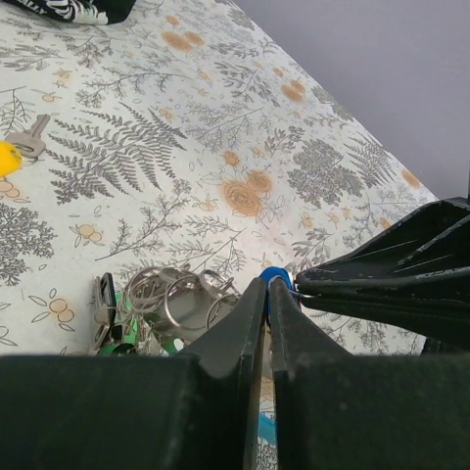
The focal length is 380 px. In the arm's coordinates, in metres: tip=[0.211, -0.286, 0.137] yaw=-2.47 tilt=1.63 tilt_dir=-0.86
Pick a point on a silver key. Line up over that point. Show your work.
Silver key: pixel (28, 142)
Where the gripper would land: (159, 394)
Gap right in the image ~ -0.137 m
Gap up in the image ~ 0.157 m
Image right, in the arm's axes = (cos(yaw), sin(yaw)) = (cos(-2.47), sin(-2.47)) = (-0.783, -0.622)
Image up, in the arm's axes = (-sin(yaw), cos(yaw)) = (0.622, -0.783)
Move = gap right * image right + gap up * image up = -0.137 * (-0.783, -0.622) + 0.157 * (0.622, -0.783) = (0.205, -0.038) m
Target = tip + move = (0.211, -0.286) + (0.205, -0.038) = (0.416, -0.324) m
Length of the move = sqrt(0.205**2 + (-0.038)**2) = 0.208 m
Lined up before moving (within 0.02 m)? 0.208 >= 0.02, so no
